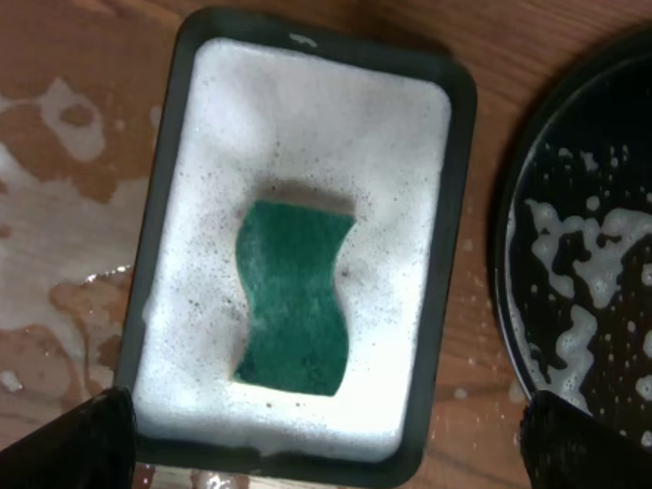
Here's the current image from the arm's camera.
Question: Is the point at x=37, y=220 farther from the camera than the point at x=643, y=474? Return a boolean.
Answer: true

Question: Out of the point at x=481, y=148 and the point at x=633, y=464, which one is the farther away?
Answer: Looks like the point at x=481, y=148.

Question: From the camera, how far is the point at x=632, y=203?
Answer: It's roughly 0.348 metres from the lens.

